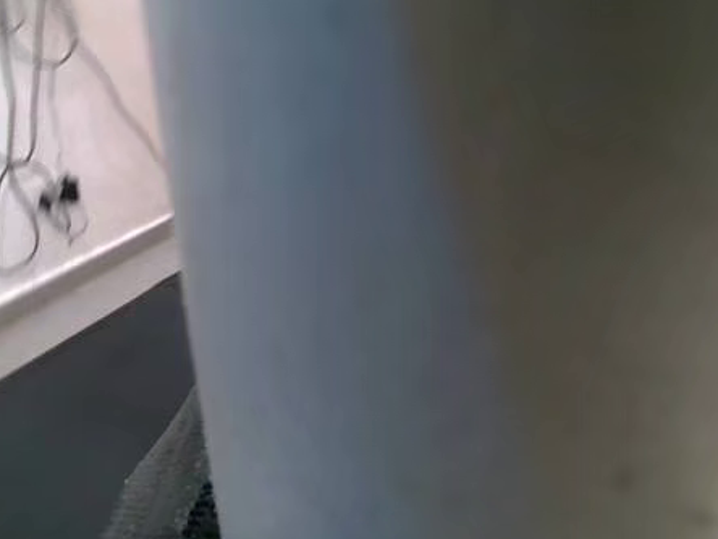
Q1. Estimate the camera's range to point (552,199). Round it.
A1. 2 in.

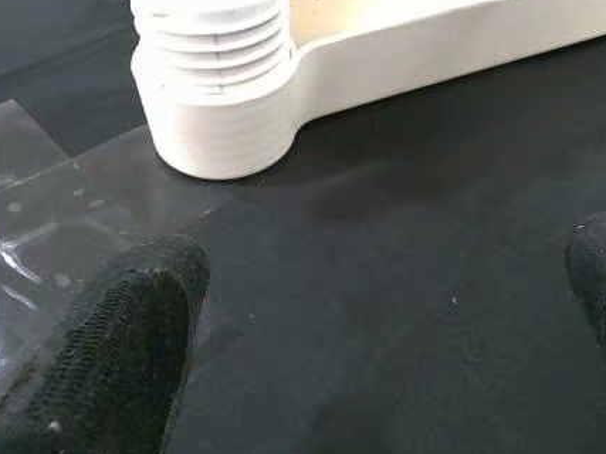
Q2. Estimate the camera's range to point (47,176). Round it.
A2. 9 in.

